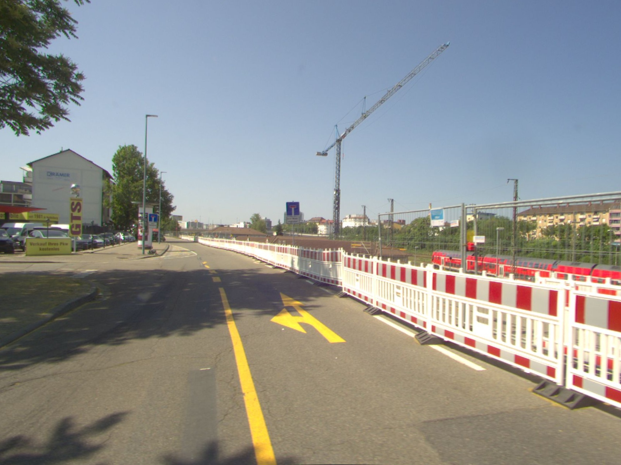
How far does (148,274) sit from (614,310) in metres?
14.6

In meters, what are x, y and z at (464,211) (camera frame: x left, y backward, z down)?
(-2.43, -5.87, -0.32)

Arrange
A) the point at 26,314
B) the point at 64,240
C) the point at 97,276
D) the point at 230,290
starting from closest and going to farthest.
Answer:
the point at 26,314, the point at 230,290, the point at 97,276, the point at 64,240

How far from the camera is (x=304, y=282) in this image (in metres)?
12.7

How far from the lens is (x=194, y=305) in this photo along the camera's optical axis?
8517mm

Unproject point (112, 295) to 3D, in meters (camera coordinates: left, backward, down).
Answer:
(5.07, -10.17, 1.58)

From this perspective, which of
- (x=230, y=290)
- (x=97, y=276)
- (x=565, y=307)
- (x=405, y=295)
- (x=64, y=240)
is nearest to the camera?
(x=565, y=307)

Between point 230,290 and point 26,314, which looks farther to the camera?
point 230,290

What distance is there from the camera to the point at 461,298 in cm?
507

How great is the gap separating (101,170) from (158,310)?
73.2 metres

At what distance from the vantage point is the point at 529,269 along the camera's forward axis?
58285 mm

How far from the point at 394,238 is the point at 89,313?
21.0 ft

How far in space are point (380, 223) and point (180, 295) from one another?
5375 mm

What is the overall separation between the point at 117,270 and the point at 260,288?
8.29 metres

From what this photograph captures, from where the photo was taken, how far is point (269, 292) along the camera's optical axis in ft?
34.3

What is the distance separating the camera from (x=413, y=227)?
24.0 ft

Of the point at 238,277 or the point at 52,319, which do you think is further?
the point at 238,277

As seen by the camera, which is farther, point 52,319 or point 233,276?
point 233,276

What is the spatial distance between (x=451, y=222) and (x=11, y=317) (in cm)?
766

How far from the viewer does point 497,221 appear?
5.16m

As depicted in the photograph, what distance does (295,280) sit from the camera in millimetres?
13144

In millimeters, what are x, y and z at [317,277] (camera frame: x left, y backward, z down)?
(-248, -12147, 1380)

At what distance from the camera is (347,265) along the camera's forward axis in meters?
9.52
